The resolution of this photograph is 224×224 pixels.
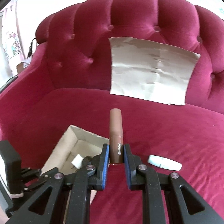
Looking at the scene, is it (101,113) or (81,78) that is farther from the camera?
(81,78)

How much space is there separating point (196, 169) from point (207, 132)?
0.491 feet

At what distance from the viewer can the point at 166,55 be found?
281 millimetres

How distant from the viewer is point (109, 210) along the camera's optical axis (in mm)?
164

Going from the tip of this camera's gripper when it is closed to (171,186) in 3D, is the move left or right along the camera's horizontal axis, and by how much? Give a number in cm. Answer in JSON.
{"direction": "right", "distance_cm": 3.4}

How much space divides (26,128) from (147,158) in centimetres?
49.5

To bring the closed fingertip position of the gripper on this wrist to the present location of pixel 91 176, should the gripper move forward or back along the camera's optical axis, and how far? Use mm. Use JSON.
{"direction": "back", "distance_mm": 57}

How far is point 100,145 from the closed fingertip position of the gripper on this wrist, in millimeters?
145

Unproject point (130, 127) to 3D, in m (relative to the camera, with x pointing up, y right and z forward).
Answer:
(-0.047, 0.058, 0.315)

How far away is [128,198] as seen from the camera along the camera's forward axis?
0.595 feet

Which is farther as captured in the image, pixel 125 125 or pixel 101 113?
pixel 101 113

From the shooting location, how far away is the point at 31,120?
0.391 m

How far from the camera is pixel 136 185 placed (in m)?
0.060

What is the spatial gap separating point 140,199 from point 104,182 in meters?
0.199

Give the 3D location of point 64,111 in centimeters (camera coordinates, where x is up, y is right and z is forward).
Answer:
(0.3, -19.0, 39.8)

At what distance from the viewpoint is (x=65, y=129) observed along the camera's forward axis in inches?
13.26

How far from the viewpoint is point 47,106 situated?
44.1cm

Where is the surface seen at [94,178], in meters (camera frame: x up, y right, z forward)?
(-0.049, -0.013, 0.067)

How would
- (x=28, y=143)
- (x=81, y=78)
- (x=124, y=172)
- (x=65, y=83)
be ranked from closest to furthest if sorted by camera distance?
(x=124, y=172), (x=28, y=143), (x=81, y=78), (x=65, y=83)

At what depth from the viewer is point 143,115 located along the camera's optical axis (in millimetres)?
342

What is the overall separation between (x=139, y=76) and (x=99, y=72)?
17.2cm

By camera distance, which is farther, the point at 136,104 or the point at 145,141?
the point at 136,104

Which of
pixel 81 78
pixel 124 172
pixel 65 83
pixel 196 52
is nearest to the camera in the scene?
pixel 124 172

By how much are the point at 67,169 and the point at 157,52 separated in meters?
0.443

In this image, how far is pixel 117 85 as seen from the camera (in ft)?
1.395

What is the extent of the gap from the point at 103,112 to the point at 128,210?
0.310 metres

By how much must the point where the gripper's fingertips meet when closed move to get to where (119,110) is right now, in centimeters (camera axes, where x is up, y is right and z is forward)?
(4.7, 0.3, 2.1)
